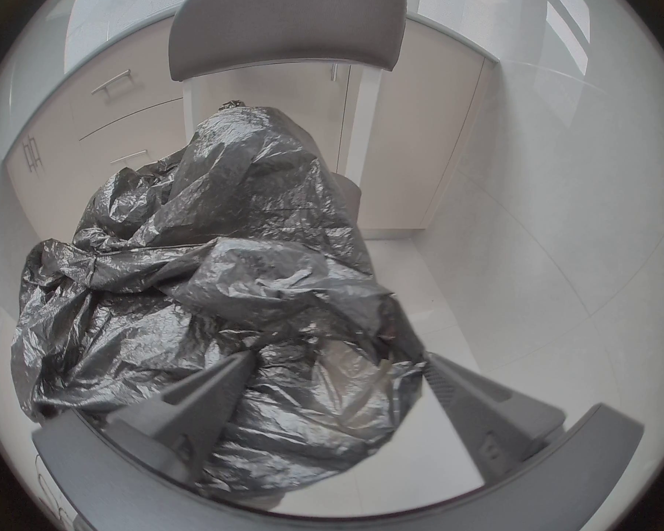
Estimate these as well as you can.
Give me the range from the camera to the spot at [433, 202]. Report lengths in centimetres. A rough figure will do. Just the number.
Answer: 65
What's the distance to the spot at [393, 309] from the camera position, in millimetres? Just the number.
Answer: 77
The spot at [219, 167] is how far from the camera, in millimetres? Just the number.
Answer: 83
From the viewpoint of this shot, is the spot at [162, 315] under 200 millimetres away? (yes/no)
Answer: yes
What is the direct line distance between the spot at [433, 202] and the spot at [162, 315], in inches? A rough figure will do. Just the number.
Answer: 31
